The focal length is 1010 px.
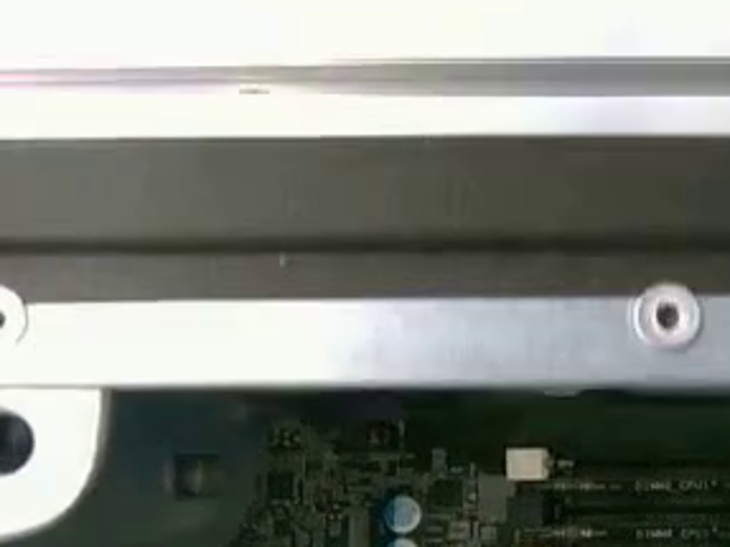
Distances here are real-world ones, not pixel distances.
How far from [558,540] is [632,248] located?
0.485ft

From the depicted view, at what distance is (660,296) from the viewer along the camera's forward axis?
0.073 metres

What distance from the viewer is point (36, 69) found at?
10.76 inches

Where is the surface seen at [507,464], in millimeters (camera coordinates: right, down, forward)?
(29, 38, 200)

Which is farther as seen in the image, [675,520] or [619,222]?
[675,520]

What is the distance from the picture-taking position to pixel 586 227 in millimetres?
74

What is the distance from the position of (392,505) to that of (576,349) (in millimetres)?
144

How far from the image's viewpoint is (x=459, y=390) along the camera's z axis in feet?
0.249

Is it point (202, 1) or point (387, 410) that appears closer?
point (387, 410)

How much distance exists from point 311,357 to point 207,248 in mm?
11

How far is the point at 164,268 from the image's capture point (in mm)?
79

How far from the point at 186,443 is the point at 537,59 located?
15.9cm

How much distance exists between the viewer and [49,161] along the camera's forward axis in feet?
0.264

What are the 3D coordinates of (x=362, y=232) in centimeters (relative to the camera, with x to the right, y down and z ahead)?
(0.0, -0.3, 7.6)

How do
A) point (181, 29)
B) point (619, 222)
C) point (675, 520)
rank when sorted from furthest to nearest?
point (181, 29) > point (675, 520) > point (619, 222)

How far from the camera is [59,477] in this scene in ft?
0.260

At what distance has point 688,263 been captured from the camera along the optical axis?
7.3cm

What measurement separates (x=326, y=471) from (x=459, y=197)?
15.5 cm

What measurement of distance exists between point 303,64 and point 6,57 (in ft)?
0.243

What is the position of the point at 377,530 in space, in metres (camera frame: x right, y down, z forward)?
(0.003, 0.056, 0.218)

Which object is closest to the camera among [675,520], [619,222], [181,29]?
[619,222]

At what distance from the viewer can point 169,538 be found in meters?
0.140

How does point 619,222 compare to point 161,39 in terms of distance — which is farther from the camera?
point 161,39
